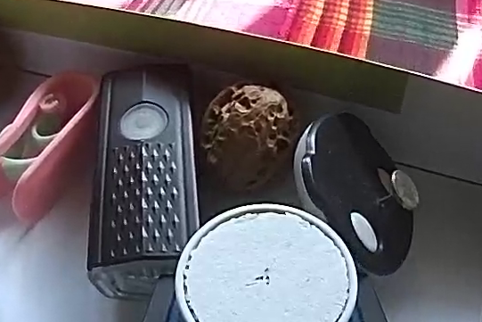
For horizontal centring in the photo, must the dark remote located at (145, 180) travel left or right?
Right

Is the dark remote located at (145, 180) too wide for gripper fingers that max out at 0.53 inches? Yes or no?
Yes

